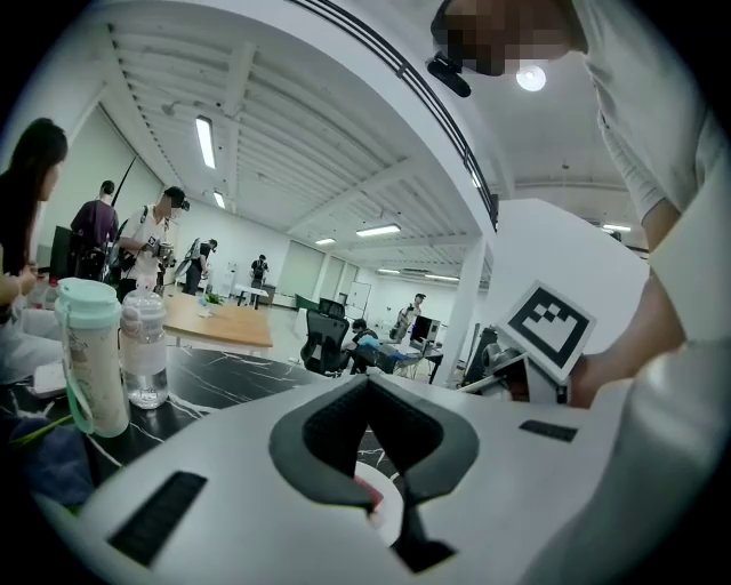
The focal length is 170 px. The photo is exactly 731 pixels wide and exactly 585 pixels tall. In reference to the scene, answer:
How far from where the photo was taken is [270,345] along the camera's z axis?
1.167 meters

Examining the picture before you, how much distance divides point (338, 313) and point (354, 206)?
7.855 feet

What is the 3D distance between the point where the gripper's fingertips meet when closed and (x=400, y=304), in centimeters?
608.4

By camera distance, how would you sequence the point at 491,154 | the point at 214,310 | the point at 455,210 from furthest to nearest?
the point at 491,154 → the point at 455,210 → the point at 214,310

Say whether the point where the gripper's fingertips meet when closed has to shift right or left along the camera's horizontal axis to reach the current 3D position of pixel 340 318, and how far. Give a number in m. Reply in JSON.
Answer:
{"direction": "left", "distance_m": 0.274}

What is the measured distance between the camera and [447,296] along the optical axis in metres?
5.243

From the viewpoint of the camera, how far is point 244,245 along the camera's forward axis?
15.774ft

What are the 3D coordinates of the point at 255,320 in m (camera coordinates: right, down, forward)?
(-1.136, 0.293, 1.586)

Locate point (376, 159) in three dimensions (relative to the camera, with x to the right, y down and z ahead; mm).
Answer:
(131, -1661, 1844)

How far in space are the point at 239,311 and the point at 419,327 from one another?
113.72 inches

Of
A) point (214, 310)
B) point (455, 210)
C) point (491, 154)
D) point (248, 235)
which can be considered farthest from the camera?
point (248, 235)

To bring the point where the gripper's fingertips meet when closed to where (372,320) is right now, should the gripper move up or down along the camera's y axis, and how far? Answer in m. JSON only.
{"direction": "down", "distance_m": 1.046}

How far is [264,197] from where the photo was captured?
140.78 inches

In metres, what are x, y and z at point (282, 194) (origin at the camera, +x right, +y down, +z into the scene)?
(-1.853, -2.172, 3.333)

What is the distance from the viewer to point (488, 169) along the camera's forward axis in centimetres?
355.5

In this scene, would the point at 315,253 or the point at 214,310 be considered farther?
the point at 315,253

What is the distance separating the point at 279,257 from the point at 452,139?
5.660m

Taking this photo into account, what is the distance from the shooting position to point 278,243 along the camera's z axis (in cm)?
539.9

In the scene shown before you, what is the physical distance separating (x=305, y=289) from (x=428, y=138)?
5.469 metres

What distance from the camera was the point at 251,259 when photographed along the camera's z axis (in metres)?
5.007

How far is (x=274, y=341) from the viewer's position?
3.102m

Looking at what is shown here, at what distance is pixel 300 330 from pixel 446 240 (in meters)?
3.813

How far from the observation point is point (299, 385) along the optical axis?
1.333ft

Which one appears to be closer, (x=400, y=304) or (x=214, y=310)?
(x=214, y=310)

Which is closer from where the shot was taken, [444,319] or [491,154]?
[491,154]

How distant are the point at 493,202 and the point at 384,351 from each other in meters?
4.189

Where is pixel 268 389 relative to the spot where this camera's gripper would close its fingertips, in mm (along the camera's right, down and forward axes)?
(-238, 178, 237)
